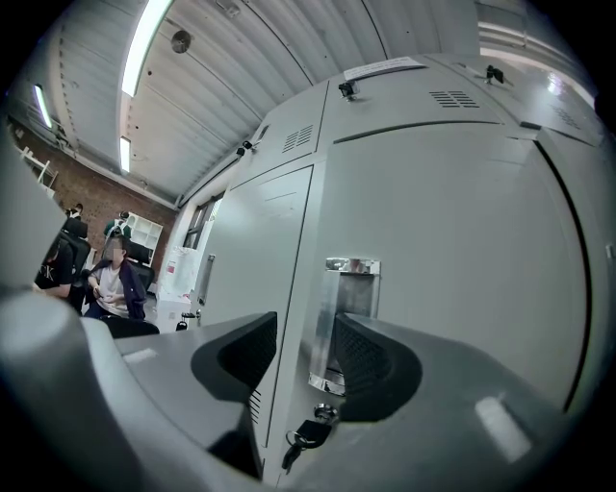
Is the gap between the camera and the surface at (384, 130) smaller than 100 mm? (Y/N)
N
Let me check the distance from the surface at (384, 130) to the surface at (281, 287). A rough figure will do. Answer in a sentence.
That's roughly 241 mm.
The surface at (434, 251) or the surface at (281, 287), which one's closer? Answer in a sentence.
Pretty sure it's the surface at (434, 251).
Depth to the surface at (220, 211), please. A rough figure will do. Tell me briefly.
Depth: 331 mm.
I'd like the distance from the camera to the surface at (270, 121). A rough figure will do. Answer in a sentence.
The camera is 403 mm from the surface at (270, 121).
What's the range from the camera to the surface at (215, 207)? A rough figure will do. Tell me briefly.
Close to 2586 mm.
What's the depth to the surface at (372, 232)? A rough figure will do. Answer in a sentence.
It's about 122 mm away.
